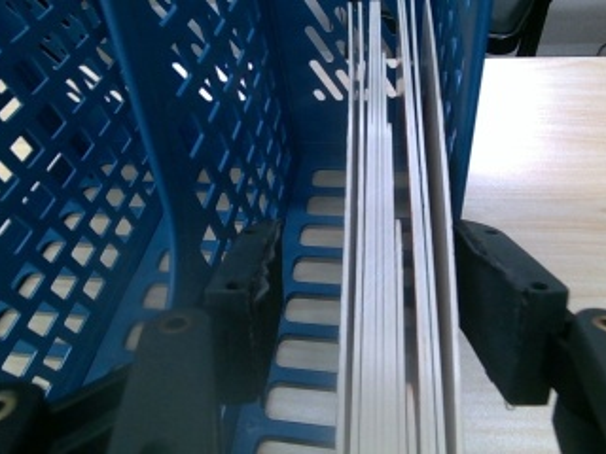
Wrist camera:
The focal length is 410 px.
how about the blue file rack @ 214,142, is it farther than 0.09 m from the camera Answer: Yep
how about the surface at 544,127, is it farther than 0.5 m from the camera Answer: Nope
how about the surface at 277,207, is it farther than 0.1 m from the camera Answer: Yep
how about the surface at 286,331, is it farther than 0.1 m from the camera Answer: Yep
